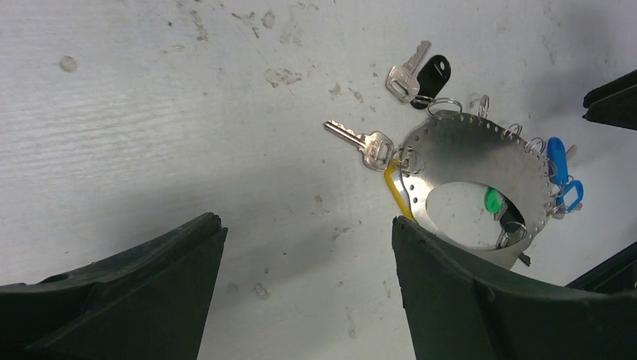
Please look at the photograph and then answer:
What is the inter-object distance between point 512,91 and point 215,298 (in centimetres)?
28.5

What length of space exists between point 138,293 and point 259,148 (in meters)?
0.11

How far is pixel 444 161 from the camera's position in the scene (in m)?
0.24

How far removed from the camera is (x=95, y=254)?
0.487 feet

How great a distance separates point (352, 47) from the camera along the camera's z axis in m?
0.21

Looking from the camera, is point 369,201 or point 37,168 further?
point 369,201

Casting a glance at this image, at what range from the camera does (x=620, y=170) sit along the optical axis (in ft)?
1.21

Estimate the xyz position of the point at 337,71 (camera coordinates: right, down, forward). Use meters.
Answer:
(0.013, -0.070, 0.202)

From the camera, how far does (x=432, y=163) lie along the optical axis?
9.31 inches

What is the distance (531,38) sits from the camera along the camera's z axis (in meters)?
0.29

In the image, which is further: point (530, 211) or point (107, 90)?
point (530, 211)

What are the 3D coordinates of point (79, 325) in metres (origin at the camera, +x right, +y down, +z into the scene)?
(-0.045, 0.027, 0.061)

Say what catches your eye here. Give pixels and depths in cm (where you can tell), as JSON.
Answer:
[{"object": "green tag", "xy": [492, 199], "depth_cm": 26.9}, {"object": "black key", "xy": [431, 75], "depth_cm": 23.4}, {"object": "keyring", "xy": [459, 150]}, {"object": "silver key", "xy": [361, 142], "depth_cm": 21.0}]

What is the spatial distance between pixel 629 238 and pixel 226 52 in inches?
19.36

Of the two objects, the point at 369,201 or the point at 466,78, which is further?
the point at 466,78

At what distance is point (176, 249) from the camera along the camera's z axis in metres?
0.10

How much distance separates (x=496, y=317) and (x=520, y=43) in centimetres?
30.3

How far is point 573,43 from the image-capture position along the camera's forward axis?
31.8 centimetres
